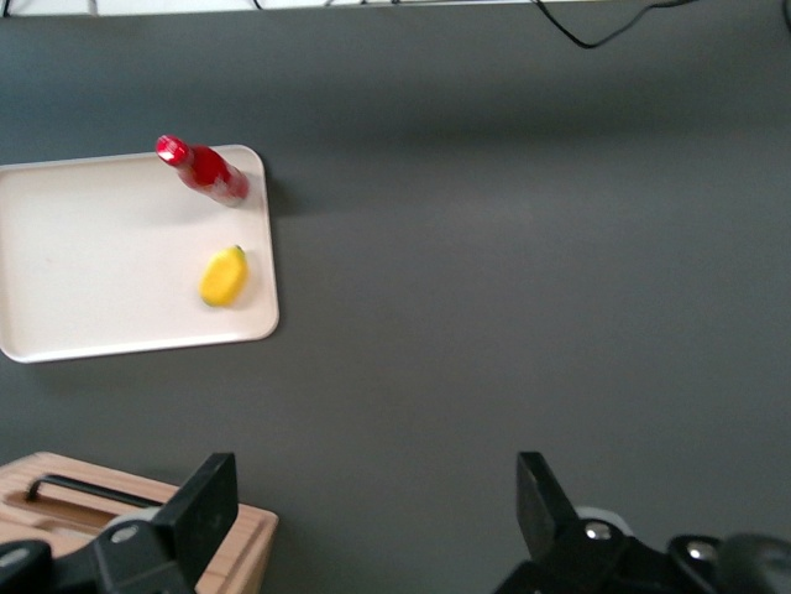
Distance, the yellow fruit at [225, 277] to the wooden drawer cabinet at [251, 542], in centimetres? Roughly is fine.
33
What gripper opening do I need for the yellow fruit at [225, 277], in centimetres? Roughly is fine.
5
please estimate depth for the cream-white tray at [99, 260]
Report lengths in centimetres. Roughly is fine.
65
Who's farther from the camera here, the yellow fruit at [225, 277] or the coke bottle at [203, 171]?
yellow fruit
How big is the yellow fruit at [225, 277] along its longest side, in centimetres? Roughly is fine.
9
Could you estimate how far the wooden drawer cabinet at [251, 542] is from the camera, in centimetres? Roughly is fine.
56
